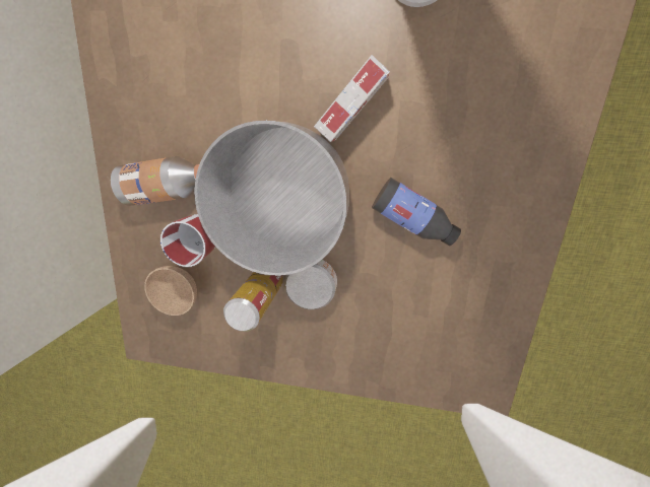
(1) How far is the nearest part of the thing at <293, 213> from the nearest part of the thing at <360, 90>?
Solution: 0.5 cm.
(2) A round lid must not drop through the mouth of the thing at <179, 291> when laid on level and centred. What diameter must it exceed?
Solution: 8.7 cm.
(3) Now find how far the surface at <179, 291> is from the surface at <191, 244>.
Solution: 12.3 cm.
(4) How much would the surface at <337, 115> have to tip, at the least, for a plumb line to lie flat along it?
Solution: 90°.
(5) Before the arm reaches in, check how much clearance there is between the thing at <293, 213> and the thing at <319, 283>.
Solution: 1.5 cm.
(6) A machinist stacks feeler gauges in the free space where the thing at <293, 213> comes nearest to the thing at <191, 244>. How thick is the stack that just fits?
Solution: 1.4 cm.
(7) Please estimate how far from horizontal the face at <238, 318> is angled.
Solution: 0°.
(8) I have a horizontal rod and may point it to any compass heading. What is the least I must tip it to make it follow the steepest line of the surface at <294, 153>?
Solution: 0°.
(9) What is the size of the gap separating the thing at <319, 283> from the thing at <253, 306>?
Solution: 1.0 cm.
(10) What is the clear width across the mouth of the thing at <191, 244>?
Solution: 6.6 cm.
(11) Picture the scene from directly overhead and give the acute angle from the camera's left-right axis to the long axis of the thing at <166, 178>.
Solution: 9°.
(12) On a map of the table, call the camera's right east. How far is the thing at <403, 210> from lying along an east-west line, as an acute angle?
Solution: 30°.
